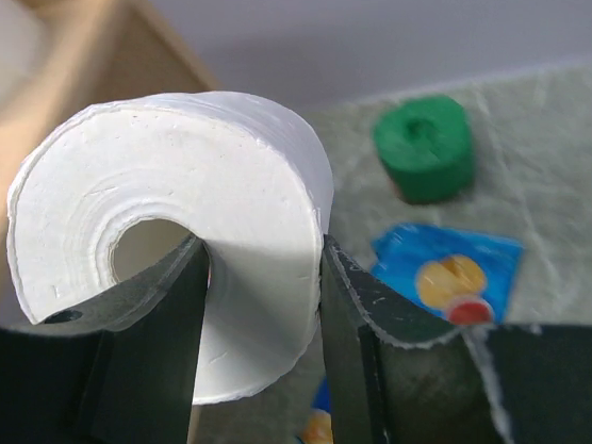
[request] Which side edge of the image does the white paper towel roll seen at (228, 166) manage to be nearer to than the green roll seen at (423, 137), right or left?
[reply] Left.
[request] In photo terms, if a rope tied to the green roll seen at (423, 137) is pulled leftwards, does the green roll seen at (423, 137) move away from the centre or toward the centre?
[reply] Toward the centre.
